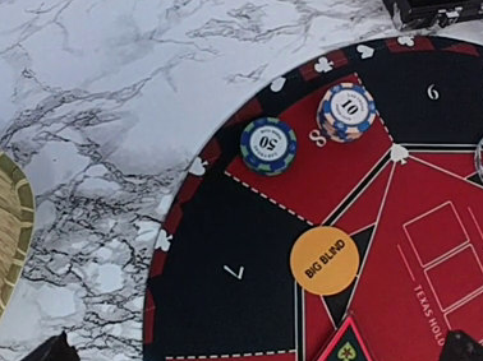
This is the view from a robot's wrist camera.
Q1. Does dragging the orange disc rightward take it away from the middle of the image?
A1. yes

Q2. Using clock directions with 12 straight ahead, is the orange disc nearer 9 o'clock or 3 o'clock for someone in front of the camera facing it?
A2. 9 o'clock

